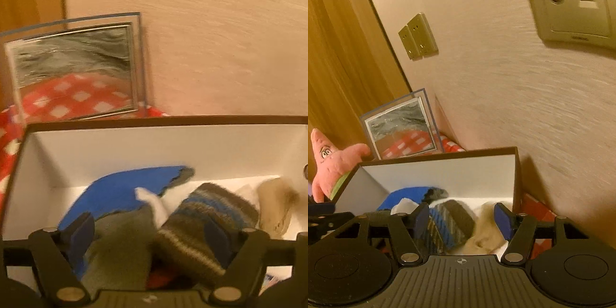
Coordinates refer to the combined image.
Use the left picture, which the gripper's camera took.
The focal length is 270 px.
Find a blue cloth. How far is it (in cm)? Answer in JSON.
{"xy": [120, 194], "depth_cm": 30.2}
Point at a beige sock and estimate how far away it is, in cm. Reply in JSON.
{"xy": [274, 208], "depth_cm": 31.3}
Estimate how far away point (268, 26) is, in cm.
28.5
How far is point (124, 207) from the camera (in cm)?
27.7
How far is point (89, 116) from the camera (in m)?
0.416
